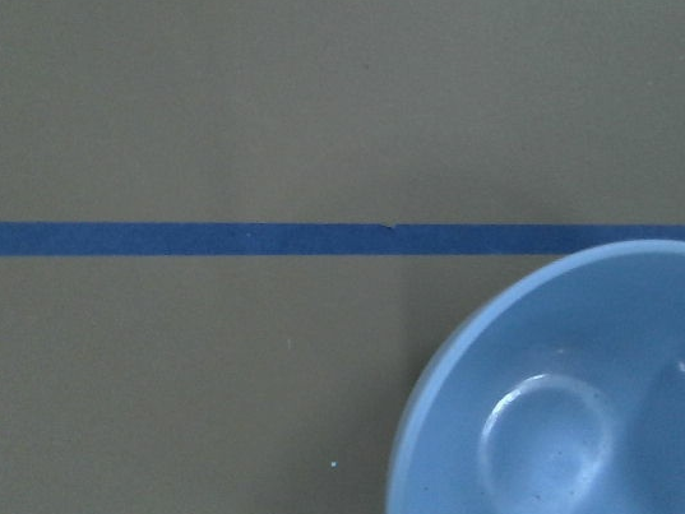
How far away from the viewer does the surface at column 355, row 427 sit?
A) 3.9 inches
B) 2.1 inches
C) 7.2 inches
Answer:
C) 7.2 inches
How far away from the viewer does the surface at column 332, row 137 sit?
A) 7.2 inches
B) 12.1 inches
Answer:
A) 7.2 inches
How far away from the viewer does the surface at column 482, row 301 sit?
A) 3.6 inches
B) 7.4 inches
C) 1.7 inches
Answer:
B) 7.4 inches
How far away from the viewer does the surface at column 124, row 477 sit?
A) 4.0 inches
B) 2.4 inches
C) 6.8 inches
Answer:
C) 6.8 inches
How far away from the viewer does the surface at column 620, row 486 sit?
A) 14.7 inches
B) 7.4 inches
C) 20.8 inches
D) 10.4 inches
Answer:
B) 7.4 inches
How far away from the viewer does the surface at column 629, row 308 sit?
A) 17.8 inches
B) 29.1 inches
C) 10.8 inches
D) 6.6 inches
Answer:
D) 6.6 inches
